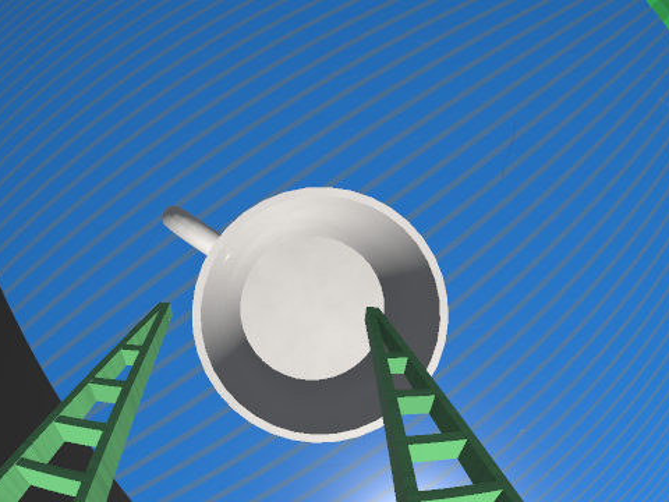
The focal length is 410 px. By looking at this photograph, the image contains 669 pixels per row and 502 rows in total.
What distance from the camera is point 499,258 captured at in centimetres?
24.5

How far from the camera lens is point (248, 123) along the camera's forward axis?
0.789ft

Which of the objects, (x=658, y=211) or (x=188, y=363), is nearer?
(x=188, y=363)

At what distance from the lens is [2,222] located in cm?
21.8

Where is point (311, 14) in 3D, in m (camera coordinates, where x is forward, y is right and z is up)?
(0.254, -0.013, 0.165)

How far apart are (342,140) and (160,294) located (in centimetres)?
14.3

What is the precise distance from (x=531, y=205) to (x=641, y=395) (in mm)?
179

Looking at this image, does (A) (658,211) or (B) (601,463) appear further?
(A) (658,211)

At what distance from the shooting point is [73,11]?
24.0cm

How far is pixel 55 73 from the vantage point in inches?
9.19

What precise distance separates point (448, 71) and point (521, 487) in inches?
11.34

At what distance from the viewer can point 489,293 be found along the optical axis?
0.24 meters

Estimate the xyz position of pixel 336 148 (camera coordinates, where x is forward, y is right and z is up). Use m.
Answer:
(0.243, 0.002, 0.062)

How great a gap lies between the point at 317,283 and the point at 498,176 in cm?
13.6

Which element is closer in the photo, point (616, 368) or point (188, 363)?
point (188, 363)

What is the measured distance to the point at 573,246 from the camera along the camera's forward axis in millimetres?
251

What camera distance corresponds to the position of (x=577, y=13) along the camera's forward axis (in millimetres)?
279

